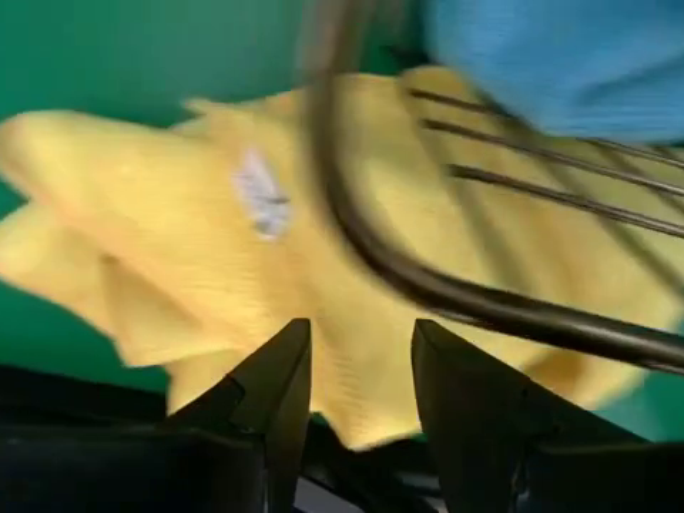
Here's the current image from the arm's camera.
Judging from the image, how far is the spot at [89, 409] from the spot at [167, 60]? Give it in millimeters. A rough figure will do.
146 millimeters
Judging from the image, how far is the spot at [392, 462] from the spot at [23, 232]? Give it in millimeters. A rough figure will do.
170 millimeters
Judging from the image, how far is the spot at [36, 386] from the spot at [284, 366]? Give it in millimeters. A rough figure will do.
169 millimeters
